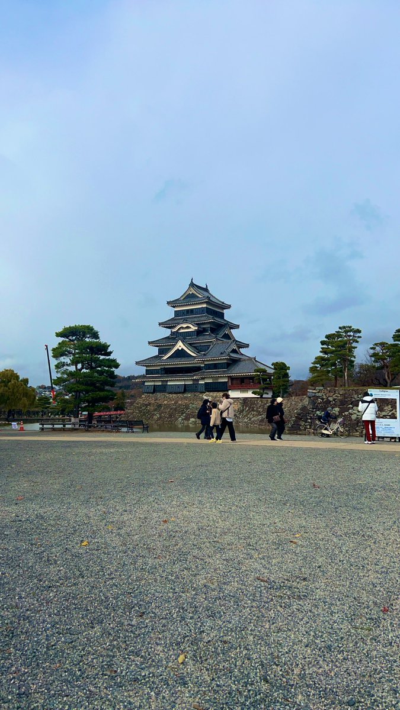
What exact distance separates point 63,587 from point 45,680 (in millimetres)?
1038

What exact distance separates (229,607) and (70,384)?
87.2 ft

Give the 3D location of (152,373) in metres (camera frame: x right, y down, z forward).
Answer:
(-5.25, 2.07, 48.84)

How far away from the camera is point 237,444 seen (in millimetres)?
13641

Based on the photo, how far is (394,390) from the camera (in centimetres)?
1536

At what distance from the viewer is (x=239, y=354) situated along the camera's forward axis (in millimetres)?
46000

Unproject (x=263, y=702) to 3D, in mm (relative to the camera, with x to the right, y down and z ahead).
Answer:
(295, 1622, 2055)

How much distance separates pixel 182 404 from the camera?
4481 centimetres

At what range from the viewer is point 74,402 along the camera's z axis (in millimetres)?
28641

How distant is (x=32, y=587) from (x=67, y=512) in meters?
2.15

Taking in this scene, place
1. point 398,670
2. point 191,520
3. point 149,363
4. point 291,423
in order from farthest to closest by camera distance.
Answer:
point 149,363
point 291,423
point 191,520
point 398,670

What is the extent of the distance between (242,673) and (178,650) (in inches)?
15.2

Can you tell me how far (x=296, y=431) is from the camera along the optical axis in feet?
81.5

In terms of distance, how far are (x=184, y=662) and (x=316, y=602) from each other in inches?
42.6

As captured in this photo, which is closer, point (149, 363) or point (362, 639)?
point (362, 639)

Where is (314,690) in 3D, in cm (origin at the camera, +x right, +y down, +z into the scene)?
(55, 162, 213)

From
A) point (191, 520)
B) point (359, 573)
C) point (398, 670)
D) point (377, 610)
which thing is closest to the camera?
point (398, 670)

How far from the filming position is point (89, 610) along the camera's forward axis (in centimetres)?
287

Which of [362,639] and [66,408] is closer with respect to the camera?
[362,639]

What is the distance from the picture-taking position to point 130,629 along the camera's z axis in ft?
8.64

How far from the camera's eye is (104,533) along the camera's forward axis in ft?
14.6

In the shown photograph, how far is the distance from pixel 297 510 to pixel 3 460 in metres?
7.74
